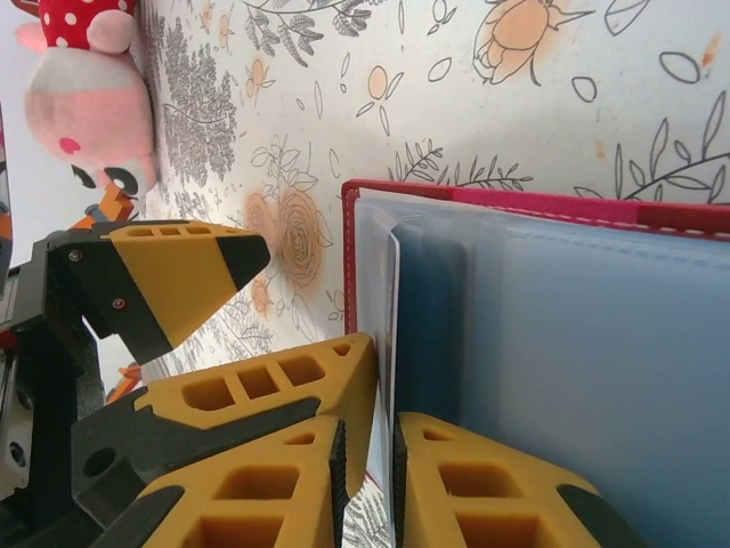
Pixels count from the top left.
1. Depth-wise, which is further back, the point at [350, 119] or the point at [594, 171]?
The point at [350, 119]
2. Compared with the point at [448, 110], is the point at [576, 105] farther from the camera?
No
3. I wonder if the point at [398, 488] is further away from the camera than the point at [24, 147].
No
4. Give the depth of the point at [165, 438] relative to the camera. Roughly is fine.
About 3 in
